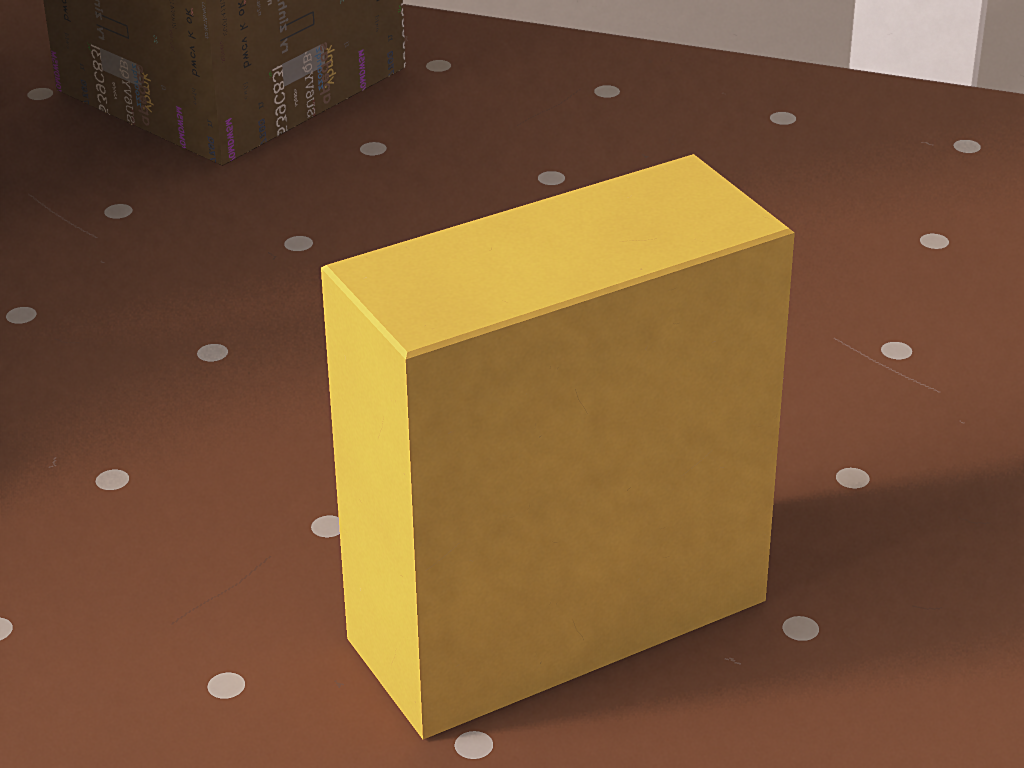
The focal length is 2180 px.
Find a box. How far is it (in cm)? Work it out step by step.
Position in the image: (556, 434)
Edges: (338, 512), (782, 379)
Span in the image = √((782 - 338)² + (512 - 379)²) = 463 px
Actual span ≈ 9.1 cm
Depth = focal length × actual span / span in the image = 2180 × 9.1 / 463 = 42.8 cm
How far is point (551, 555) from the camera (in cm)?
41.8
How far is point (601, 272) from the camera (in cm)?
39.4
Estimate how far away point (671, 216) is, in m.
0.41
